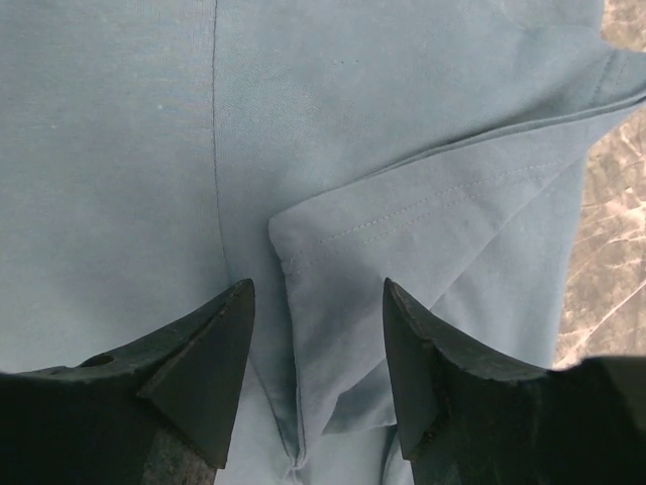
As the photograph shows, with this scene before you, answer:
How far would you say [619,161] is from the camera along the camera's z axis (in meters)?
0.20

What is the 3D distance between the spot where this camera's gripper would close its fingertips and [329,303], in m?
0.01

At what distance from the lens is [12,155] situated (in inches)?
5.10

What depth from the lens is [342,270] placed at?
162 millimetres

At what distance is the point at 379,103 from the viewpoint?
15.9cm

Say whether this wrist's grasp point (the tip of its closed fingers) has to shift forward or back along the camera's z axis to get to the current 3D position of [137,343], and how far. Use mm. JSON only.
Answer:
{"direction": "back", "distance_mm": 61}

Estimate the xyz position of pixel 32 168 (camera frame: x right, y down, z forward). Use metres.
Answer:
(-0.101, -0.024, 0.132)

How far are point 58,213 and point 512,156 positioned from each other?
0.586ft

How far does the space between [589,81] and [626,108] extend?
0.02 metres

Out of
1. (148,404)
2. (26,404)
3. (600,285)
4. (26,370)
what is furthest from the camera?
(600,285)

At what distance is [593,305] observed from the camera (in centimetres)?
23.2

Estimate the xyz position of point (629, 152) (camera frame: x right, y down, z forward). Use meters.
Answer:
(0.155, -0.046, 0.204)

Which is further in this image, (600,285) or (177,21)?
(600,285)

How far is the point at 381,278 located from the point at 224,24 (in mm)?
112

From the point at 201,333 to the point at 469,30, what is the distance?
15.4 centimetres

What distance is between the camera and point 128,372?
0.209 ft

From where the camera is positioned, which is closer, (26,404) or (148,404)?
(26,404)

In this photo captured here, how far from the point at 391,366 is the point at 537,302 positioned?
121 millimetres

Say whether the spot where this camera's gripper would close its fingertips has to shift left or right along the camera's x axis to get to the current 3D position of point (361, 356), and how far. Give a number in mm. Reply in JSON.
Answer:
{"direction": "right", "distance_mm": 18}

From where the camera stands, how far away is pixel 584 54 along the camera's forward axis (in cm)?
17.3

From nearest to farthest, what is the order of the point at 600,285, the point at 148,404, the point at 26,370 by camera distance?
the point at 148,404
the point at 26,370
the point at 600,285

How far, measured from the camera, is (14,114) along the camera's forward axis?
0.13m

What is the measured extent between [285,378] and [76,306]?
0.286 ft

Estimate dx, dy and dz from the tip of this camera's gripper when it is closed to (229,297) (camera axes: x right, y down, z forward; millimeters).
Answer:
(-26, -1, -27)

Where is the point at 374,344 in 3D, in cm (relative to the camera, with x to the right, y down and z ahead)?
(1.9, 4.5, 17.2)

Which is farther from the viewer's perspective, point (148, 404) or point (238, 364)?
point (238, 364)

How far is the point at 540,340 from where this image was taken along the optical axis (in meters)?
0.21
